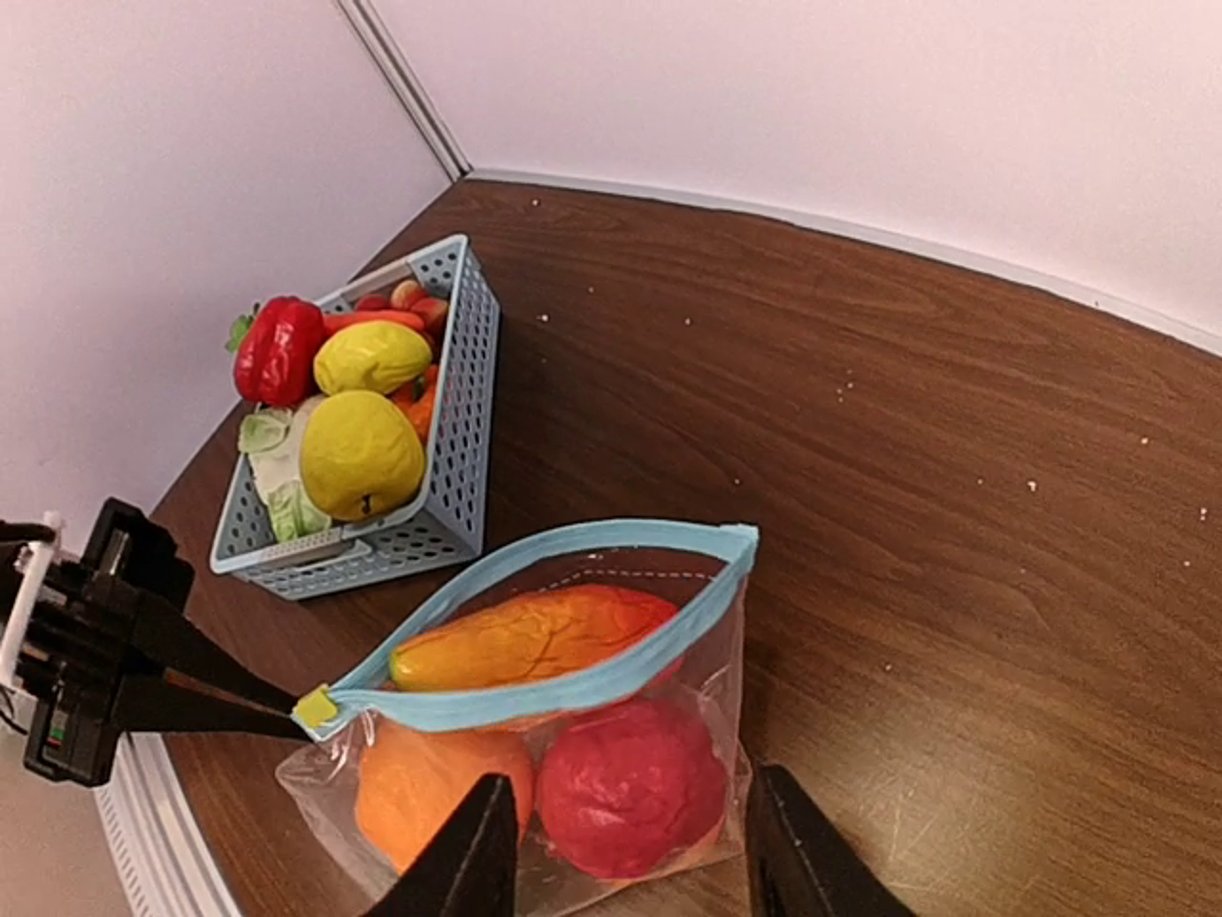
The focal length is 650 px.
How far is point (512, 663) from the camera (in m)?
0.200
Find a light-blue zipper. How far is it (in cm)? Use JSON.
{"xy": [440, 711], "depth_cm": 17.2}
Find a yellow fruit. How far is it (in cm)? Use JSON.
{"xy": [363, 453], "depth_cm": 34.2}
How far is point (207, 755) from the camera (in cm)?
41.8
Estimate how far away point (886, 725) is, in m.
0.286
